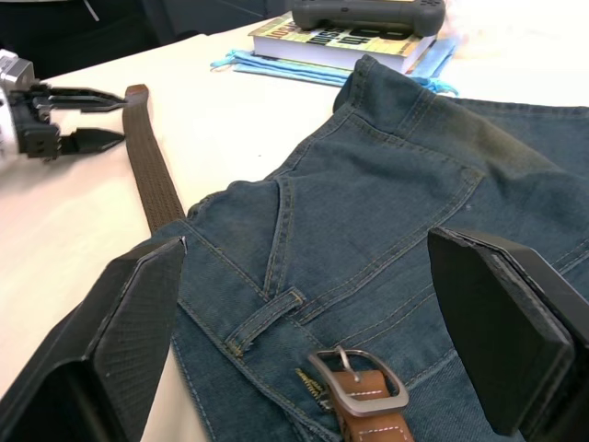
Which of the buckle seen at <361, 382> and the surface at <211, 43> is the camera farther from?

The surface at <211, 43>.

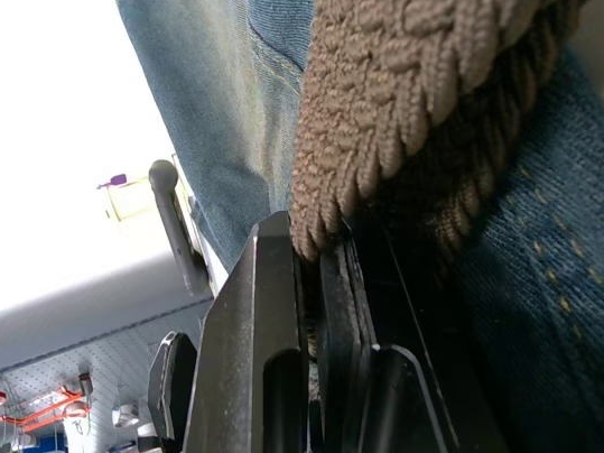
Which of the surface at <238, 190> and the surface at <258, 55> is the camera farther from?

The surface at <238, 190>.

